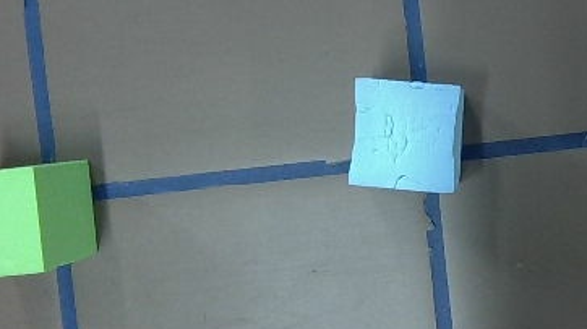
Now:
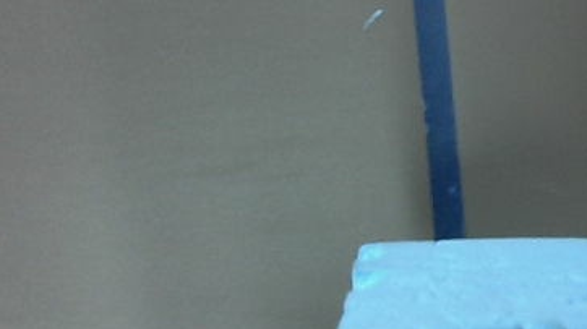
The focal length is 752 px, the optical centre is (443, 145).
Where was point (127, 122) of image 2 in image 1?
[257, 32]
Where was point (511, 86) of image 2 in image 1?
[449, 12]
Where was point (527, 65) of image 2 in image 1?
[457, 1]
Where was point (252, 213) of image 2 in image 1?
[319, 78]
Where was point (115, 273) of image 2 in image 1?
[250, 109]
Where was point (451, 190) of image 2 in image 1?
[420, 65]
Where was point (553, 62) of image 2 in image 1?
out of view
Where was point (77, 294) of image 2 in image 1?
[231, 120]
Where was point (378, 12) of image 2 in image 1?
out of view
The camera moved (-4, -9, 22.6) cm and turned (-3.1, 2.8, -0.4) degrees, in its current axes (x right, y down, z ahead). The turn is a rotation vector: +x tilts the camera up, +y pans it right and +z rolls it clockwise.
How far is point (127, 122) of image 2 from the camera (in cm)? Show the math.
Same point in image 1: (257, 32)
Lens distortion: small
Without the rotation = (257, 32) rotated by (3.1, -2.8, 0.4) degrees = (216, -13)
Disparity in y = -13 − 122 = -135 px
Pixels from centre = -13 − 145 = -158 px
Depth = (focal length × move down − pixels from centre × move ahead) ÷ disparity = (752 × (-9) − (-158) × 22.6) ÷ (-135) = (-6768 − (-3570.8)) ÷ (-135) = -3197.2 ÷ (-135) = 23.7 cm
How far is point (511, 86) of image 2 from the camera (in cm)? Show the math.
Same point in image 1: (449, 12)
Lens distortion: small
Without the rotation = (449, 12) rotated by (3.1, -2.8, 0.4) degrees = (413, -31)
Disparity in y = -31 − 86 = -117 px
Pixels from centre = -31 − 145 = -176 px
Depth = (focal length × move down − pixels from centre × move ahead) ÷ disparity = (752 × (-9) − (-176) × 22.6) ÷ (-117) = (-6768 − (-3977.6)) ÷ (-117) = -2790.4 ÷ (-117) = 23.8 cm
